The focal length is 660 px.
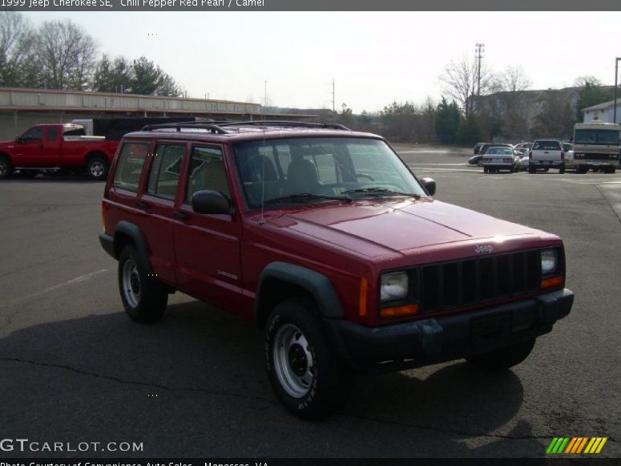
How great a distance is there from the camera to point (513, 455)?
378cm

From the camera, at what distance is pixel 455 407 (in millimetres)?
4493

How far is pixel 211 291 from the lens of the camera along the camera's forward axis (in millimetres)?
5333

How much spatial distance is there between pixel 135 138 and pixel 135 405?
10.5ft

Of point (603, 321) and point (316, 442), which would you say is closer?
point (316, 442)

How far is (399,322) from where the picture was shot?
392 centimetres

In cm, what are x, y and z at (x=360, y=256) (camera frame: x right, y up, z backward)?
(30, -14, -392)

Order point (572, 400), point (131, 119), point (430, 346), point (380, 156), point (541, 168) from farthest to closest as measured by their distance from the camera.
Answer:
point (541, 168) > point (131, 119) > point (380, 156) > point (572, 400) > point (430, 346)

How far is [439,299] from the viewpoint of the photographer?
4017mm

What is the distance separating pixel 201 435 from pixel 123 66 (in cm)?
6725

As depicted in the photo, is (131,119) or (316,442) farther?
(131,119)

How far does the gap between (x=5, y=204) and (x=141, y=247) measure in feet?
44.2

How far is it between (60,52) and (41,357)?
226 ft

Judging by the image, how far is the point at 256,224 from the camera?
4.75 meters

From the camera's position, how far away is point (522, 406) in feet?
14.7

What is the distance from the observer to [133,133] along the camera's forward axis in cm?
699

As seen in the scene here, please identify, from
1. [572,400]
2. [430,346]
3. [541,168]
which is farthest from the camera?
[541,168]

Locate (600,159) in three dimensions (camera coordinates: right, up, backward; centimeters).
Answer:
(1506, 383, -3440)

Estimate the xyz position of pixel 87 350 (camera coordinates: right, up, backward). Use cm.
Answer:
(-196, -103, -582)

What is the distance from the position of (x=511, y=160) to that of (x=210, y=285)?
32.5 m

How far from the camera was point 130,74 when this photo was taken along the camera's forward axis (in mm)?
66099

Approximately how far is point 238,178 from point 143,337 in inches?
81.2

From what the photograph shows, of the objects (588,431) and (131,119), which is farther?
(131,119)
